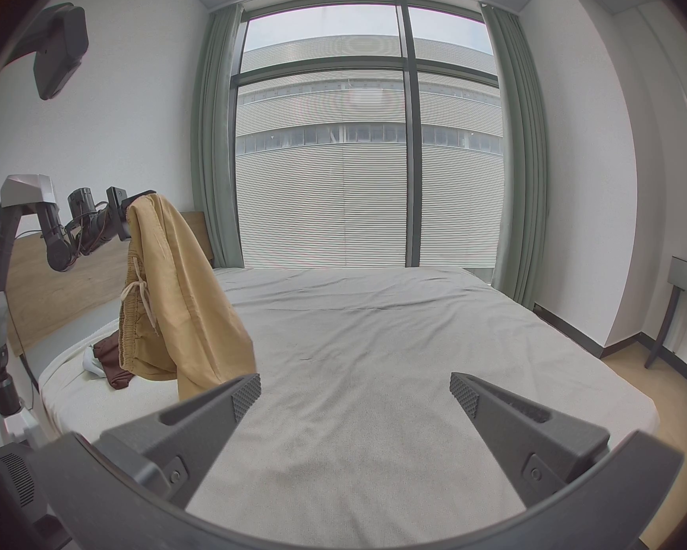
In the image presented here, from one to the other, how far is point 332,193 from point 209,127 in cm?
111.9

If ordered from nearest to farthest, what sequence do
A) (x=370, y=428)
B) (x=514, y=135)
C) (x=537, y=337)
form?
1. (x=370, y=428)
2. (x=537, y=337)
3. (x=514, y=135)

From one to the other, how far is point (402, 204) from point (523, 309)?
1.109 meters

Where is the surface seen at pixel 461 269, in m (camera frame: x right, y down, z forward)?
(0.874, -0.043, 1.381)

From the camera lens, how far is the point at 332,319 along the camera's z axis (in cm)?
76.0

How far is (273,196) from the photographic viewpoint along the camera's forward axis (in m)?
1.521

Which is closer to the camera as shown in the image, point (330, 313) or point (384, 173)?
point (330, 313)

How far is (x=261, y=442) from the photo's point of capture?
1.001 feet

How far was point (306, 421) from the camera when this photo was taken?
0.359m

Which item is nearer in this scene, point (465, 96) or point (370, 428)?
point (370, 428)

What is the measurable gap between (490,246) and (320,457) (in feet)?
5.703

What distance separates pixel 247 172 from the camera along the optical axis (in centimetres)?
147.8

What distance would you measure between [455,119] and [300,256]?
1.631 meters

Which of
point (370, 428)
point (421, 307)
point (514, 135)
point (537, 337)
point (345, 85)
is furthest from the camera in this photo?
point (345, 85)

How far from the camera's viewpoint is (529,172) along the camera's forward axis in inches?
42.42

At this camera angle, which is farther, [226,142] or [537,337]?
[226,142]

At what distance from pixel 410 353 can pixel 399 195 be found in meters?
1.277

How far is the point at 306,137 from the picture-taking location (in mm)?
1387

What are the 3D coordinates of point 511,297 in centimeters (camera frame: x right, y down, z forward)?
(136.7, 18.4, 134.6)

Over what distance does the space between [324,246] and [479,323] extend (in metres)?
1.227

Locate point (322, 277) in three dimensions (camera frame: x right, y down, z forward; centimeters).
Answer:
(-13.4, 1.7, 127.6)

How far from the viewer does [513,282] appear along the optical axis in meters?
1.316

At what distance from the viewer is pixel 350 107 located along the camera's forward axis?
51.34 inches
